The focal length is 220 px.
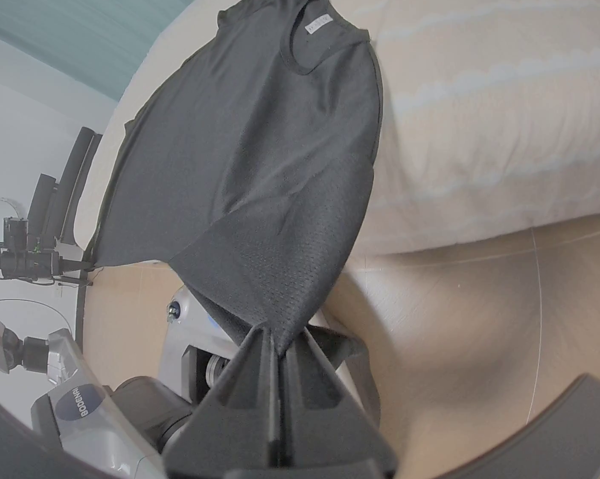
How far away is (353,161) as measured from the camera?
0.13 metres

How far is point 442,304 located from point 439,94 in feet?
1.52

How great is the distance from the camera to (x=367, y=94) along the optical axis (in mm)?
140

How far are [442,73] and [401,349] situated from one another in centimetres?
54.2

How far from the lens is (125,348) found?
3.641 feet

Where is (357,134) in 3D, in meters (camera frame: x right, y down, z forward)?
(0.039, -0.068, 0.136)

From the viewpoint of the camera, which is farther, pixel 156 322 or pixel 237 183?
pixel 156 322

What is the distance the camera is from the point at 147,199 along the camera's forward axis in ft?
0.97

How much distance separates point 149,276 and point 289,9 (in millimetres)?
1320

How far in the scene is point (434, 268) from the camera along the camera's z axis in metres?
0.46

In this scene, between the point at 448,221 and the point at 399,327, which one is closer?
the point at 448,221

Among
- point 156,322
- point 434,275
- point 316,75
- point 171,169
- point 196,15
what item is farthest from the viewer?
point 156,322

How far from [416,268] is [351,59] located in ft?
1.45

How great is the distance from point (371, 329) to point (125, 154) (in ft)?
2.35

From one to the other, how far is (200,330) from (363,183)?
1.396 ft

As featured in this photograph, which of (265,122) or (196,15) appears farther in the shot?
(196,15)

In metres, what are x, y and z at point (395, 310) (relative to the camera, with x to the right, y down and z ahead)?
(0.219, 0.165, 0.492)

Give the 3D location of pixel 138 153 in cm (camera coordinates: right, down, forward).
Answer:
(-32.8, -16.9, 35.8)

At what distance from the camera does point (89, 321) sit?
5.063 ft

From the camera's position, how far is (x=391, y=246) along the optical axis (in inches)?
10.24

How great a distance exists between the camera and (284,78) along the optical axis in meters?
0.19

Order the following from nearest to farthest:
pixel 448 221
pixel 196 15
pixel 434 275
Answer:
1. pixel 448 221
2. pixel 434 275
3. pixel 196 15

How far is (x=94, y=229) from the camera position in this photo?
1.448 ft
